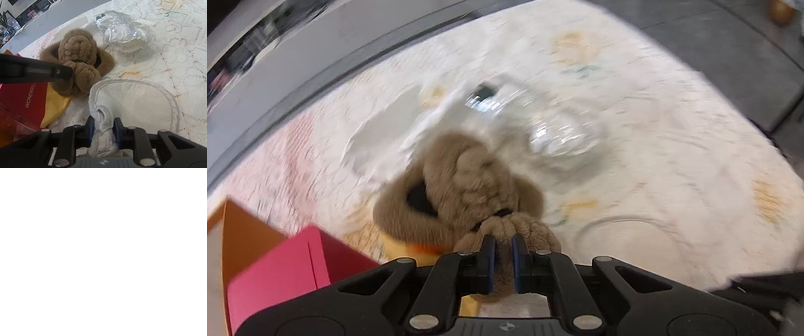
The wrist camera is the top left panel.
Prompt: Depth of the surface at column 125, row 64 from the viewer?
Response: Around 25.8 cm.

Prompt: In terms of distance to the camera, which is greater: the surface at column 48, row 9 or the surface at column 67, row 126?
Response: The surface at column 48, row 9.

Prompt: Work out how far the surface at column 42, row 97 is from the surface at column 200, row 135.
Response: Around 27.4 cm.

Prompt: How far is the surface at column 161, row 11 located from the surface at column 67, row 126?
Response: Around 33.0 cm.

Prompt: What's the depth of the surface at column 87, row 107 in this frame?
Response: Around 23.9 cm.

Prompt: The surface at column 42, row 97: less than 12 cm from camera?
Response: No.

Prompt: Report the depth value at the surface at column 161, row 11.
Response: Around 30.7 cm.

